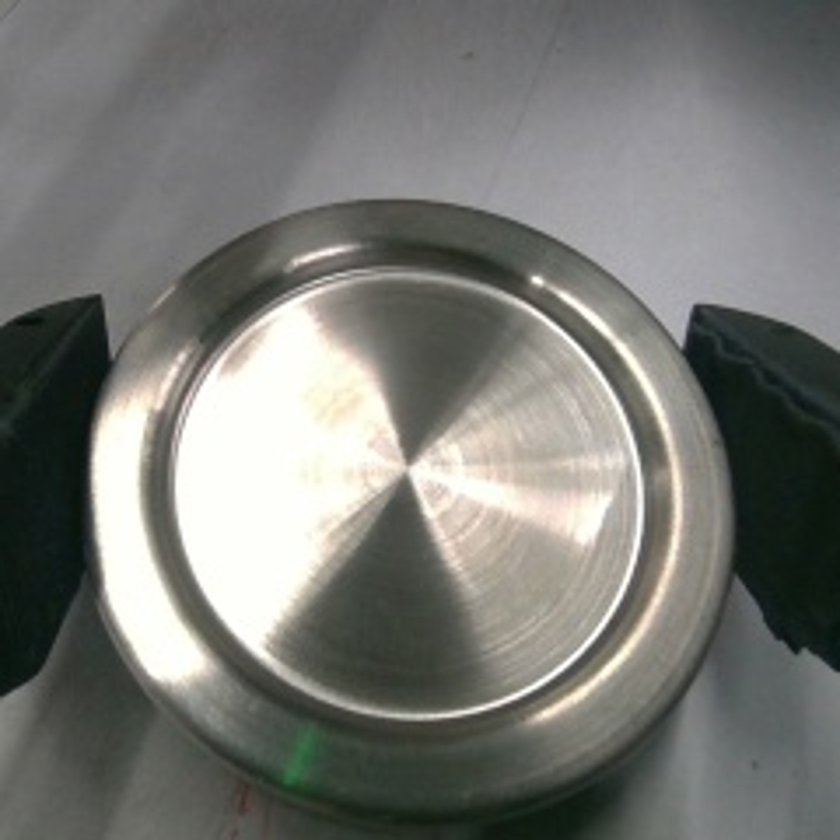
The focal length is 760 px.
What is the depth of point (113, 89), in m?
0.131
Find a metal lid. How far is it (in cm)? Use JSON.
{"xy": [411, 481], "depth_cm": 7.8}
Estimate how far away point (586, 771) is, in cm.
6.8
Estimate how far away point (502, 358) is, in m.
0.083
